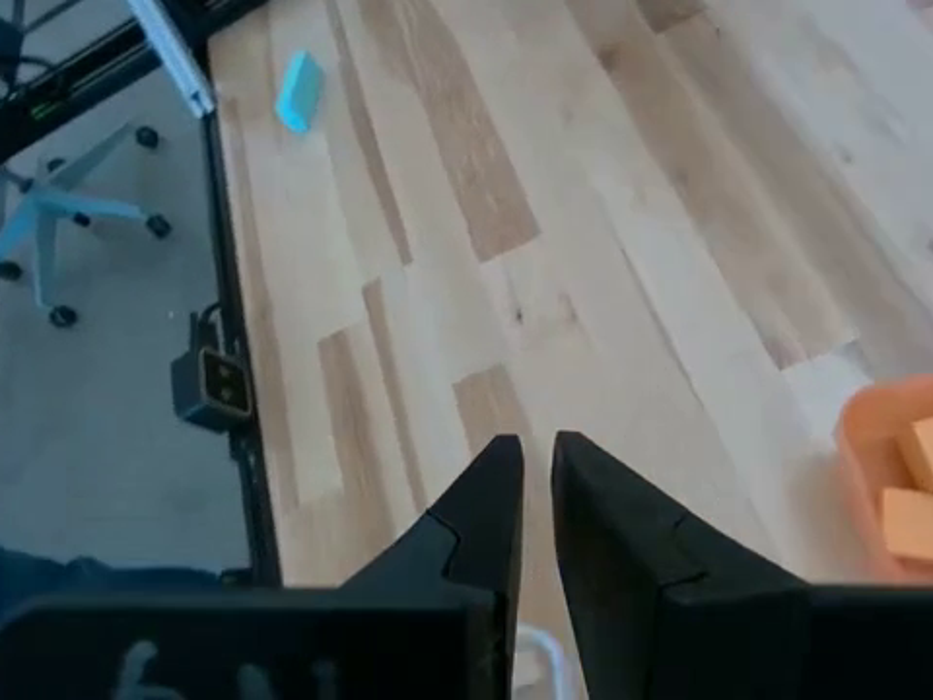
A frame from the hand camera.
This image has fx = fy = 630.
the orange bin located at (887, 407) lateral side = Right
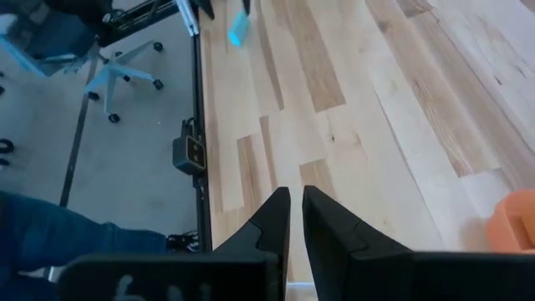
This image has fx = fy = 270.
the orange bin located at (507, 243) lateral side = Right
